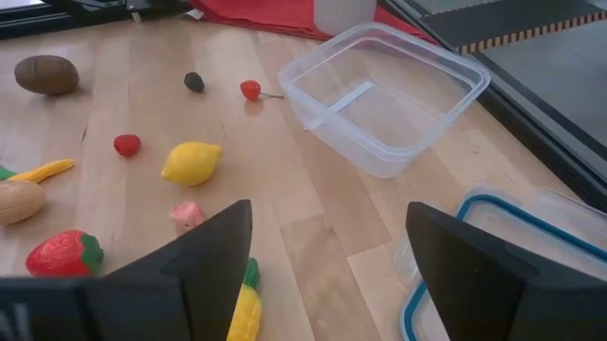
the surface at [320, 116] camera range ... 30.1 cm
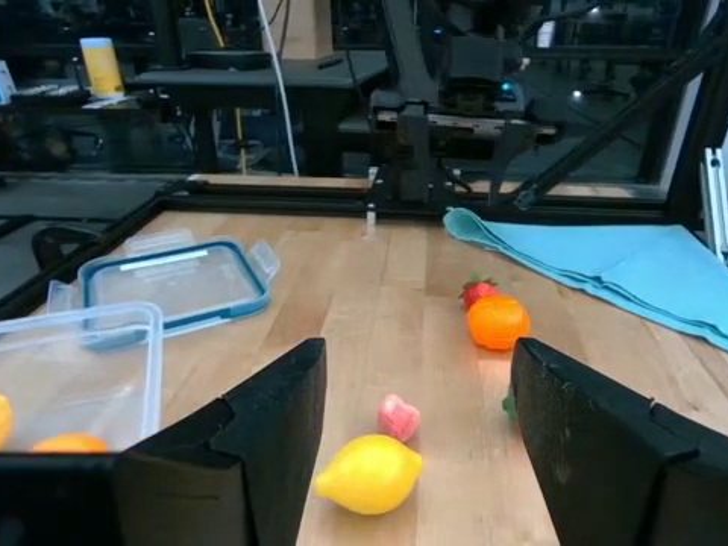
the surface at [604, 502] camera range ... 6.9 cm
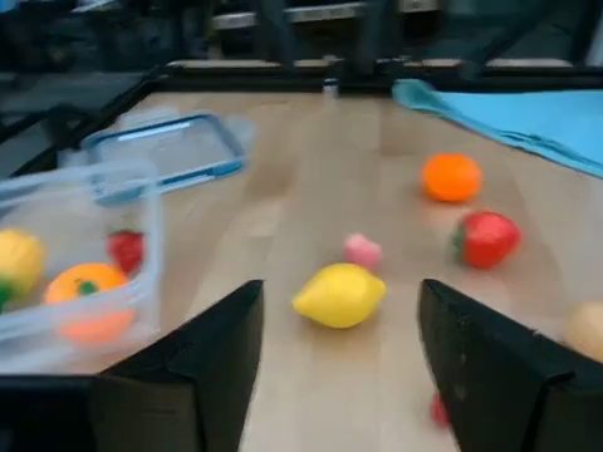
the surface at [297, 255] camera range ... 34.7 cm
